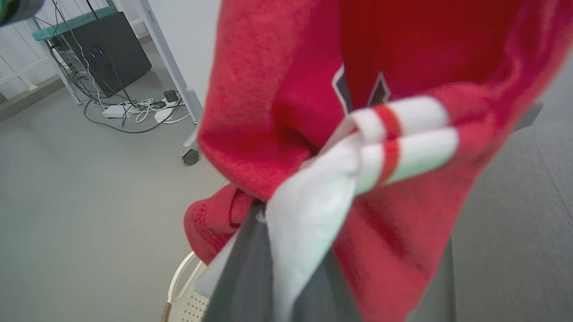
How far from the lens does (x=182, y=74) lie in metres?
0.801

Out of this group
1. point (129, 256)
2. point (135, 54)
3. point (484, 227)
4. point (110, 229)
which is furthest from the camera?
point (135, 54)

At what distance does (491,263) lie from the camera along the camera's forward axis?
0.269m

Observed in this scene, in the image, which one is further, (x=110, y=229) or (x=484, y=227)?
(x=110, y=229)

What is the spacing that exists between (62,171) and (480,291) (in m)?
1.502

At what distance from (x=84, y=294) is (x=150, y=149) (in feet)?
1.985

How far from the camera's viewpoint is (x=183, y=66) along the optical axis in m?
0.772

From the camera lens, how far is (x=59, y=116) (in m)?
1.473

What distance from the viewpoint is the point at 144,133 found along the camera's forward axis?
43.45 inches

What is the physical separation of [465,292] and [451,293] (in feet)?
0.557

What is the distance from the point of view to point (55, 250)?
0.681m

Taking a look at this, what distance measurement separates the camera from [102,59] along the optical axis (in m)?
1.458

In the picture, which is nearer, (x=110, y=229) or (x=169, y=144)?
(x=110, y=229)

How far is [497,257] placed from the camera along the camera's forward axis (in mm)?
260

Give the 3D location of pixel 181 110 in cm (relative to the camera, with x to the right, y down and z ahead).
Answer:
(-57.0, -27.2, 120.6)

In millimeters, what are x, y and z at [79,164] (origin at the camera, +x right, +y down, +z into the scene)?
(-983, 25, 1013)

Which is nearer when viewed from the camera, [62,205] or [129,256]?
[129,256]

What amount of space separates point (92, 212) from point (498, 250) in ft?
3.621

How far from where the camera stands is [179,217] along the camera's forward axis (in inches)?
27.40

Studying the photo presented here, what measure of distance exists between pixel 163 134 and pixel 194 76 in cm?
42.7

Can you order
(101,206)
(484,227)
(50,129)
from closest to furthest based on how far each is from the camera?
(484,227) < (101,206) < (50,129)

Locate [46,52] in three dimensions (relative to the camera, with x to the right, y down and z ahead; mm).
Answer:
(-1650, -741, 1406)

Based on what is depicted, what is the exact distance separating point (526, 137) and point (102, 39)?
212.3cm
